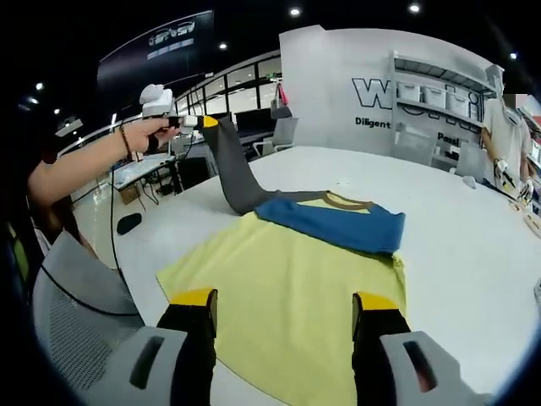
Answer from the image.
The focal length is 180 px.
- How far does pixel <314, 74> lie from the point of view of this shot? I need it in centimeters. No need to be exact. Just the number.
= 207
- the depth at pixel <383, 286>? I need it in centimeters. No need to be exact. Just the number.
= 21
- So is pixel <272, 105> further from the camera than 100 cm, would you say?
= yes
